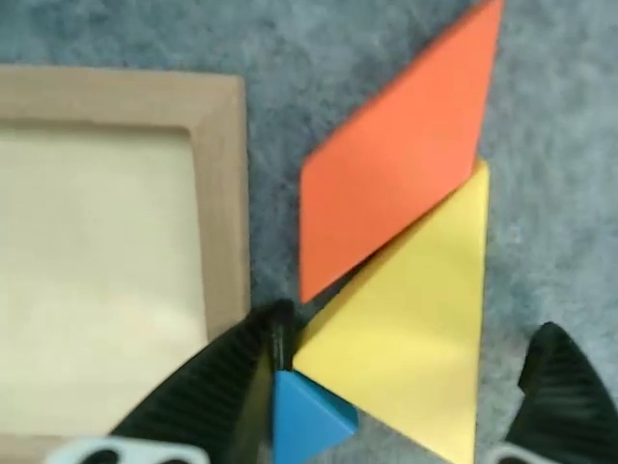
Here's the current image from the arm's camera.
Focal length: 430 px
Prompt: I'm wondering how far the yellow triangle at pixel (415, 367) is from the orange parallelogram at pixel (396, 164). Roughly is fine.
Response: 0.05 metres

Prompt: Tell me the distance from the viewpoint to the orange parallelogram at pixel (396, 164). Roughly is fine.
Response: 0.09 metres

Prompt: Tell me how far it is between pixel (510, 284) and pixel (517, 178). Roughly is fine.
Response: 0.03 metres

Prompt: Pixel (196, 59) and pixel (178, 270): distance? Roughly is fine.
Response: 0.05 metres

Prompt: Quick one: depth of pixel (178, 270)? Roughly is fine.
Response: 0.11 metres

Prompt: What's the camera depth reading for the yellow triangle at pixel (415, 367)? Roughly is fine.
Response: 0.11 metres

